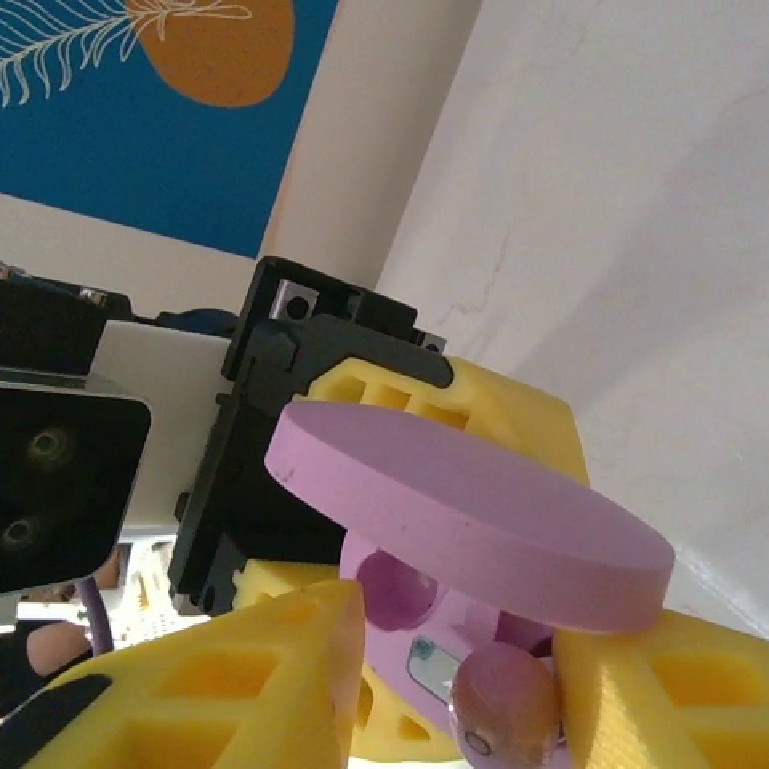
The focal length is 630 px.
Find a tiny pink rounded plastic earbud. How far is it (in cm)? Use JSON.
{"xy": [505, 697], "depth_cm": 8.1}
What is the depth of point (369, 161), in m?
0.75
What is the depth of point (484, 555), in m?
0.07
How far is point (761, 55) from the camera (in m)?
0.41
